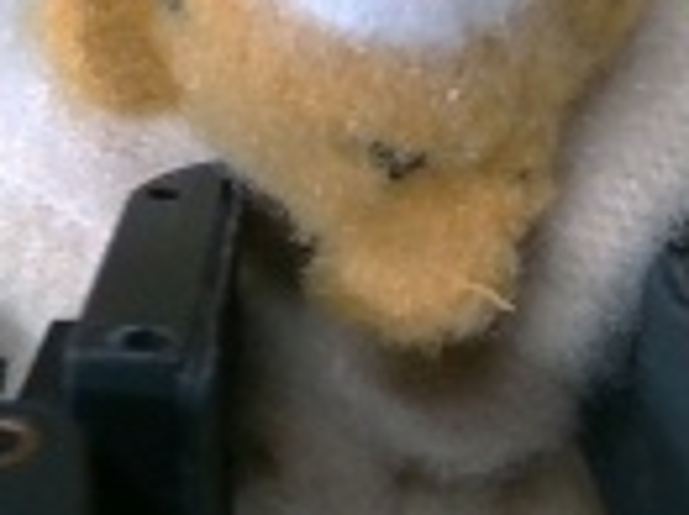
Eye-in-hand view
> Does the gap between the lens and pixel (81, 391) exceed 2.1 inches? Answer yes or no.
Yes
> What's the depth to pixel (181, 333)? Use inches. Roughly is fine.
I'd say 3 inches.
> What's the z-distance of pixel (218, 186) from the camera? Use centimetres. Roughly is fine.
Estimated at 10 centimetres.
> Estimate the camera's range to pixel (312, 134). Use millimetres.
87 millimetres, roughly.
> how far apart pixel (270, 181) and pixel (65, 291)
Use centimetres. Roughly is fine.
Looks like 4 centimetres.
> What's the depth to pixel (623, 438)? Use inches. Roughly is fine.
3 inches from the camera.
